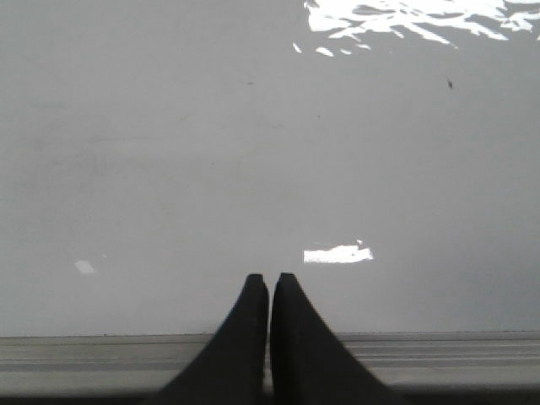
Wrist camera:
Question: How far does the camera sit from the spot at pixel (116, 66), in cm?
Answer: 17.9

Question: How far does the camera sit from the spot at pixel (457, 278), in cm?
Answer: 16.3

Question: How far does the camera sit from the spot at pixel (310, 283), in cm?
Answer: 16.4

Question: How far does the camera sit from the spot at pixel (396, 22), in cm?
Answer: 17.9

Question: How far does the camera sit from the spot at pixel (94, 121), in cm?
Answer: 17.6

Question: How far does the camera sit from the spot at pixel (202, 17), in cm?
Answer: 18.1

